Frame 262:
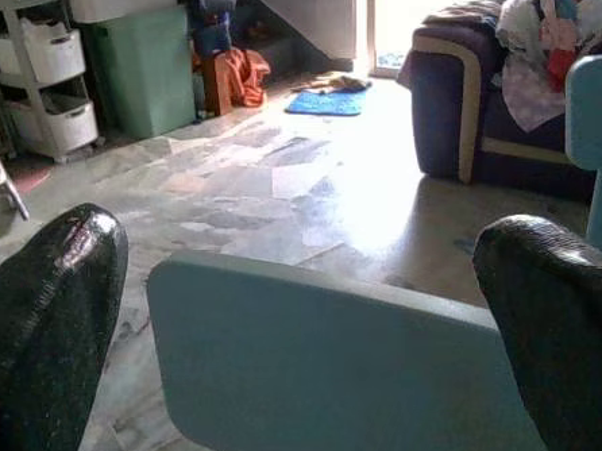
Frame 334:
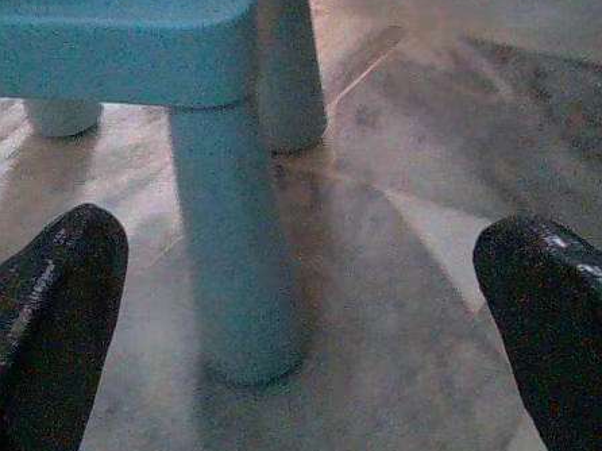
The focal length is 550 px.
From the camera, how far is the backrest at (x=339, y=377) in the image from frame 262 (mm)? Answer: 427 millimetres.
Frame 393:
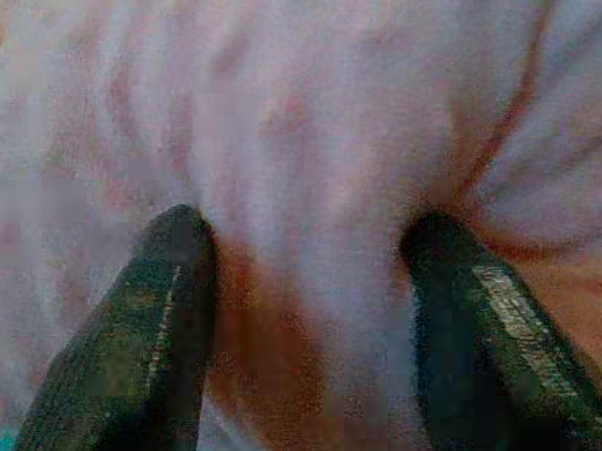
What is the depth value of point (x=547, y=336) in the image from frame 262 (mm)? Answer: 83 millimetres.
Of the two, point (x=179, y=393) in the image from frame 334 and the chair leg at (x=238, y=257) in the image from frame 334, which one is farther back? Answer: Point (x=179, y=393) in the image from frame 334.
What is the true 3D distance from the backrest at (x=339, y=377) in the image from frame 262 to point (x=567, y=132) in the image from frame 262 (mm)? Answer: 731 millimetres.
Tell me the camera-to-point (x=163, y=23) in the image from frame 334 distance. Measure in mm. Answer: 221 millimetres.
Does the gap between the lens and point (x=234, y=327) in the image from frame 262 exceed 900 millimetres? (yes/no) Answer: No.
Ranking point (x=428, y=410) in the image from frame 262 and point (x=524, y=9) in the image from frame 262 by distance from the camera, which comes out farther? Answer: Point (x=524, y=9) in the image from frame 262.
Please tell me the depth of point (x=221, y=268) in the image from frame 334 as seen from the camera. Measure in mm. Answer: 358 millimetres.
